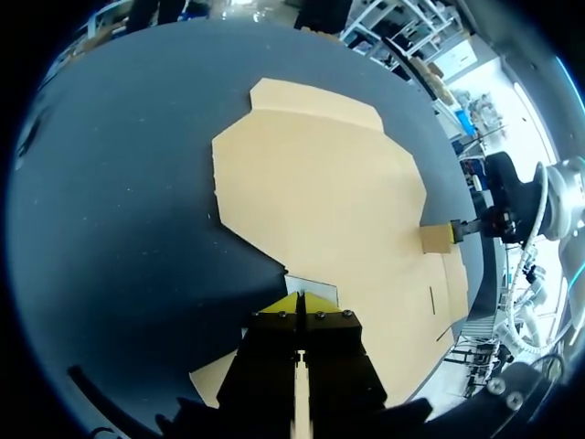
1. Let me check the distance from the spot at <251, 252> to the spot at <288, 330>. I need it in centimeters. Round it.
7
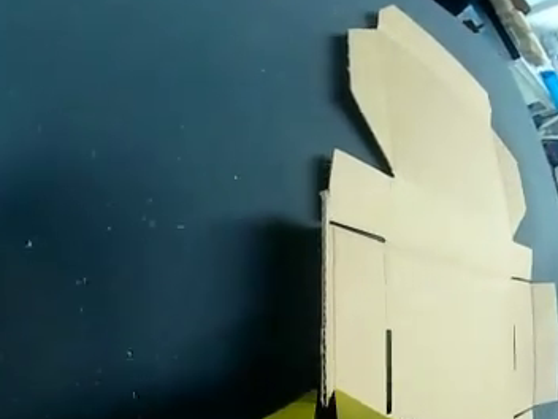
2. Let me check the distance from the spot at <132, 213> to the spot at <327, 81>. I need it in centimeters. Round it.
14
